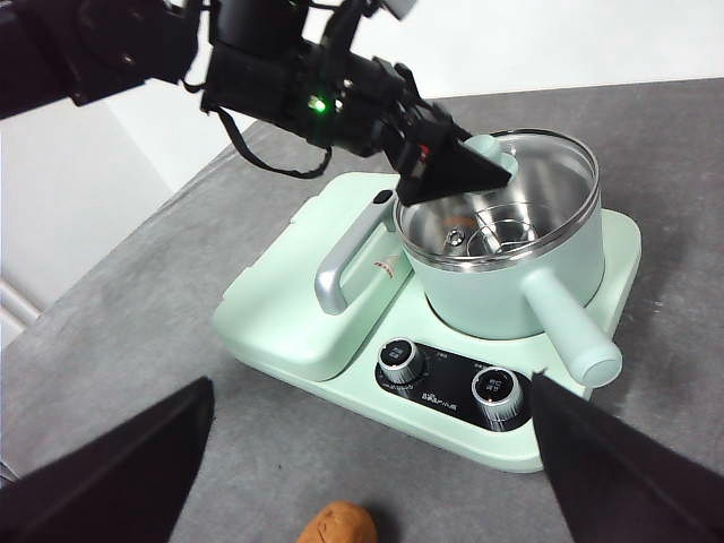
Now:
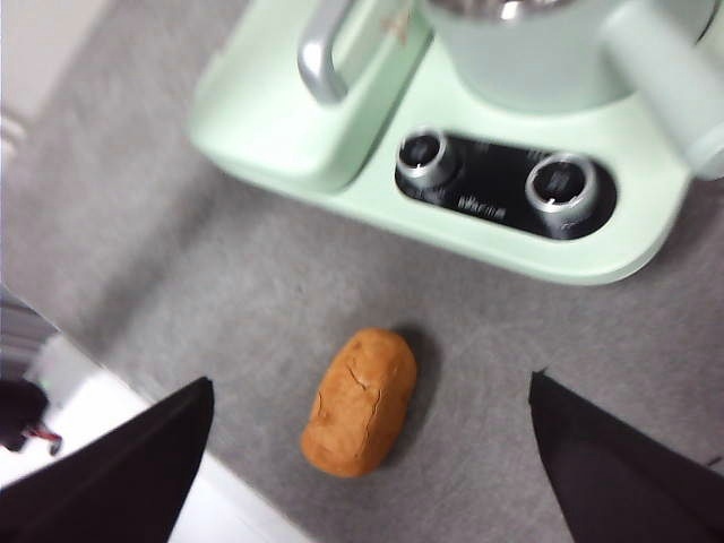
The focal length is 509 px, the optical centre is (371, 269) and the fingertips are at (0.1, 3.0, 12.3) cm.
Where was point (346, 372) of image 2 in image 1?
[317, 536]
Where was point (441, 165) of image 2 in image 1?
[411, 367]
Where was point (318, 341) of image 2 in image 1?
[290, 516]
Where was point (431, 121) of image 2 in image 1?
[406, 333]
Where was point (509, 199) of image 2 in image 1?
[460, 397]
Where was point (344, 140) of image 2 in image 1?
[339, 341]
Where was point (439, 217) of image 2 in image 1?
[407, 407]
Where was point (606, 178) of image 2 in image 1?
[526, 385]
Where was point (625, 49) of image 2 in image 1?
[535, 299]
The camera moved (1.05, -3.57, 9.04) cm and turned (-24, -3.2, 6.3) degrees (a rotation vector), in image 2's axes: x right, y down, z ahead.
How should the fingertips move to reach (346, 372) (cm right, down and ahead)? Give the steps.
Match in image 1: (317, 536)
Lens distortion: small
Corrected for the turn = (317, 536) rotated by (24, 3.2, -6.3) degrees = (366, 304)
Shift in y = 304 − 372 = -68 px
Pixels from centre = 304 − 269 = 35 px
Depth = (focal length × move down − pixels from centre × move ahead) / shift = (509 × (-3.57) − 35 × 9.04) / (-68) = (-1817.13 − 316.4) / (-68) = -2133.53 / (-68) = 31.4 cm
Right of the camera = (x − centre x) × depth / focal length = (346 − 371) × 31.4 / 509 = -1.5 cm
Down from the camera = (y − centre y) × depth / focal length = (372 − 269) × 31.4 / 509 = 6.4 cm
Offset = (right, down, depth) − fingertips = (-1.5, 6.4, 31.4) − (0.1, 3.0, 12.3) = (-1.6, 3.4, 19.1) cm
Would closing now pinch that exact spot? no
